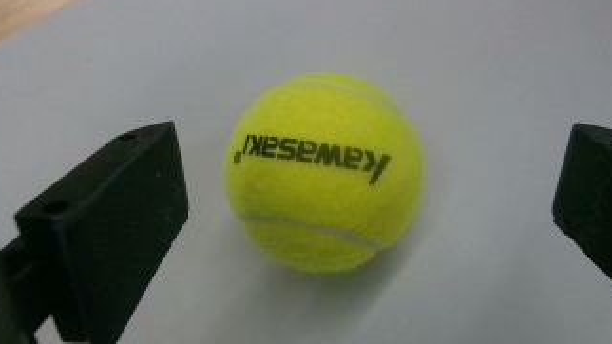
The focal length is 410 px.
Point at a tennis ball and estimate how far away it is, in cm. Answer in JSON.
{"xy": [322, 162], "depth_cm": 11.1}
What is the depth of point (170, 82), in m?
0.192
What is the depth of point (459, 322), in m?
0.154
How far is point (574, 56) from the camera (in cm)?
21.5
